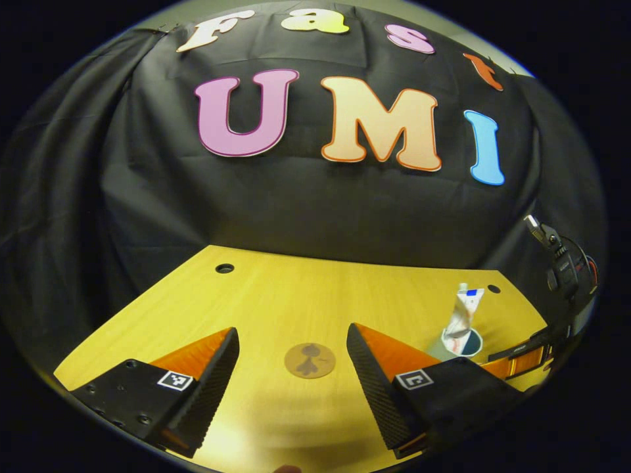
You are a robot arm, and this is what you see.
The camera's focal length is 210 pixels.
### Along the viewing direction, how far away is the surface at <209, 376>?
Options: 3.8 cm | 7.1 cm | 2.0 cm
7.1 cm

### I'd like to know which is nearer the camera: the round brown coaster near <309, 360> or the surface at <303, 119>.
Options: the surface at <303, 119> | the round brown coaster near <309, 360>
the round brown coaster near <309, 360>

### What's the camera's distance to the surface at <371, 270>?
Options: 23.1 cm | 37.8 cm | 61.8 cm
61.8 cm

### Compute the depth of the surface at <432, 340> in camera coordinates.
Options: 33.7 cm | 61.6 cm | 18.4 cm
33.7 cm

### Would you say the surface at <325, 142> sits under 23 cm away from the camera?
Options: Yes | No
No

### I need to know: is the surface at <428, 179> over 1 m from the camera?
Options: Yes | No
No

